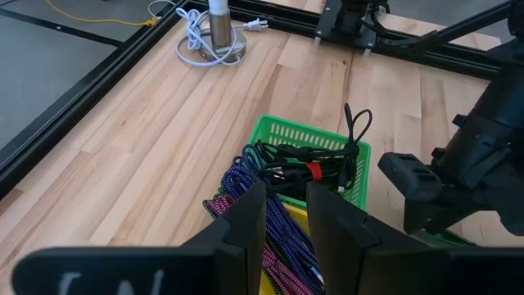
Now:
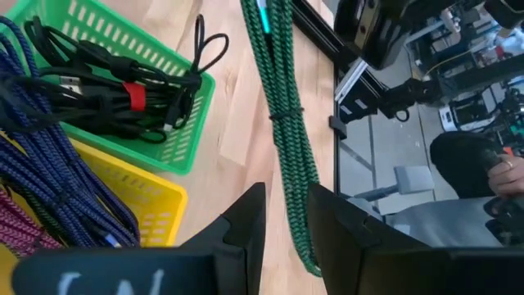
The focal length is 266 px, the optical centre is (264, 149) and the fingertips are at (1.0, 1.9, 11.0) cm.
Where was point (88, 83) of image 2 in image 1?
[286, 169]
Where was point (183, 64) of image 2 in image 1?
[342, 140]
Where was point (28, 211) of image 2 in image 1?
[268, 248]
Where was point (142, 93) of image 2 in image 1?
[318, 168]
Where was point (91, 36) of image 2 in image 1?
[283, 140]
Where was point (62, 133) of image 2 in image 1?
[278, 200]
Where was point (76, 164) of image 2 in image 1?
[287, 218]
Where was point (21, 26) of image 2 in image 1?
[254, 146]
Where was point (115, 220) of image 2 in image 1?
[314, 256]
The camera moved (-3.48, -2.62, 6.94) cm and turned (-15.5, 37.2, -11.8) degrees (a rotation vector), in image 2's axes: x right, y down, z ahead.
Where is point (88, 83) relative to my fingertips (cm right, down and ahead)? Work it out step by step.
Same point in image 1: (286, 169)
Lens distortion: small
Corrected for the turn = (286, 169) rotated by (15.5, -37.2, 11.8) degrees = (96, 75)
Disparity in x = 96 - 88 = 8 px, too small to triangulate
Depth by eye ≈ 20.5 cm
Right of the camera ≈ -13.8 cm
Down from the camera ≈ -5.1 cm
From the fingertips = (right, down, depth) - fingertips = (-13.8, -5.1, 20.5) - (1.0, 1.9, 11.0) = (-14.8, -7.0, 9.5) cm
Would the fingertips close on that exact spot? no
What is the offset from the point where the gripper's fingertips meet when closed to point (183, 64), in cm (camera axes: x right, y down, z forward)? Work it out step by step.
Same point in image 1: (342, 140)
Lens distortion: small, but the parallax is too slight for a reliable depth
Depth by eye ≈ 25.7 cm
Right of the camera = (x - centre x) · depth / focal length = (183 - 264) · 25.7 / 266 = -7.8 cm
Down from the camera = (y - centre y) · depth / focal length = (64 - 149) · 25.7 / 266 = -8.2 cm
From the fingertips = (right, down, depth) - fingertips = (-7.8, -8.2, 25.7) - (1.0, 1.9, 11.0) = (-8.8, -10.1, 14.7) cm
Would the fingertips close on that exact spot? no
